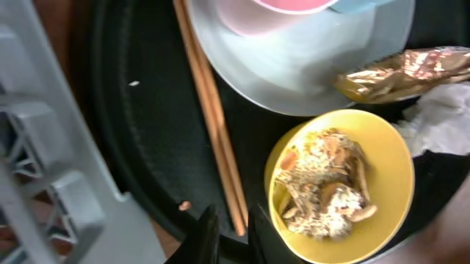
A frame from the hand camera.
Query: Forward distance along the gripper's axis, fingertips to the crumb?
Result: 0.085 m.
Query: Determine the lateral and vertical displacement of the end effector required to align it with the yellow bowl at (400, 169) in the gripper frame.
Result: 0.136 m to the right, 0.040 m down.
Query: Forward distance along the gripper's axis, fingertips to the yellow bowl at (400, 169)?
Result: 0.090 m.
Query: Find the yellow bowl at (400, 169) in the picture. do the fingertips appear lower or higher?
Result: Lower.
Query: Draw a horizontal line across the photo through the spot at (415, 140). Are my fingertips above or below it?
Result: Below.
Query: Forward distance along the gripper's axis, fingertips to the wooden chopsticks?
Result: 0.115 m.
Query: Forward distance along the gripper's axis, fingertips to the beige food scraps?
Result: 0.094 m.
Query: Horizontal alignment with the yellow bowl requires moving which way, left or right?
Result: Right.
